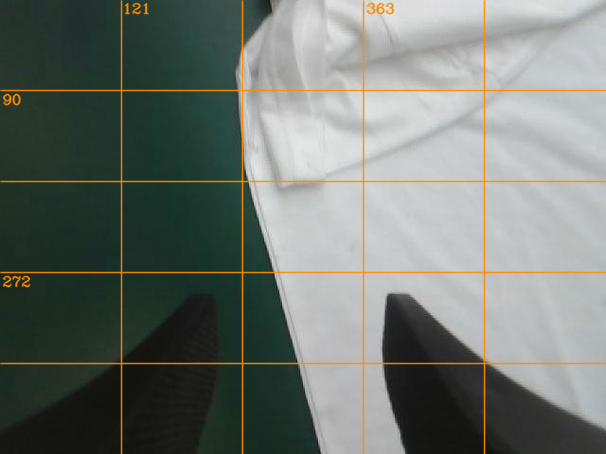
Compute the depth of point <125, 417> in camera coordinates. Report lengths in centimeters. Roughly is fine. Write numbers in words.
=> Seven centimetres.
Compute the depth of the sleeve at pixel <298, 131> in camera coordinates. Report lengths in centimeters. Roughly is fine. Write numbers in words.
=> Thirty centimetres.
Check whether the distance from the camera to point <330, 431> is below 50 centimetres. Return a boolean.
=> True
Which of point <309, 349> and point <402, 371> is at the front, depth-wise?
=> Point <402, 371>.
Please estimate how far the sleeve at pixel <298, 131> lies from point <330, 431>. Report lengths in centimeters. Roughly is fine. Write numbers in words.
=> Eighteen centimetres.
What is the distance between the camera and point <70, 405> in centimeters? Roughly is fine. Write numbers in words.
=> Seven centimetres.
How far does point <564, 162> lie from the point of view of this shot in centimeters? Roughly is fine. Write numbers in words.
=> Twenty-nine centimetres.
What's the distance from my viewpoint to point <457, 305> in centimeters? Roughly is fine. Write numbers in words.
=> Twenty-nine centimetres.
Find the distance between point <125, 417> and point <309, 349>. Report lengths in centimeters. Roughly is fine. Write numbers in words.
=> Twenty-three centimetres.
